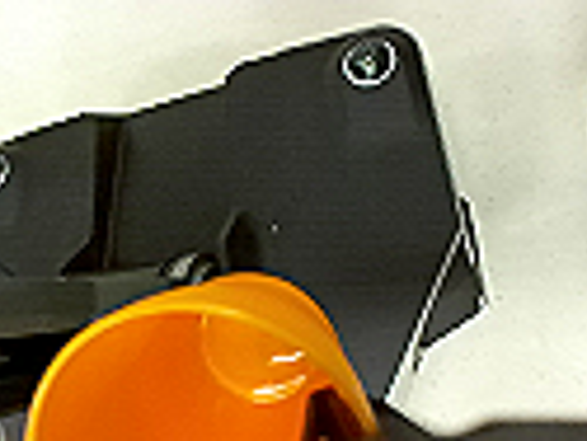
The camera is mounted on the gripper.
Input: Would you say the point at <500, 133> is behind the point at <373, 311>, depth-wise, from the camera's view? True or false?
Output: true
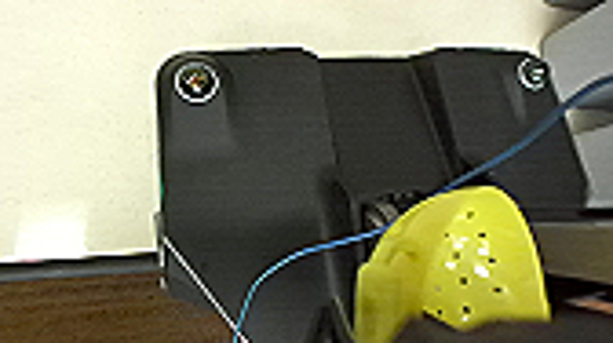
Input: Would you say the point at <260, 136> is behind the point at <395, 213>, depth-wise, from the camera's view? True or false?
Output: true
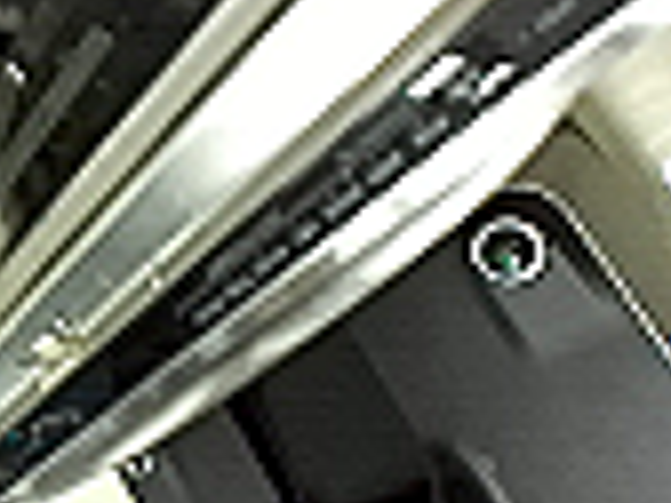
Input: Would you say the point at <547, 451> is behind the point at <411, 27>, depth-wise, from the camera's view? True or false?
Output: true
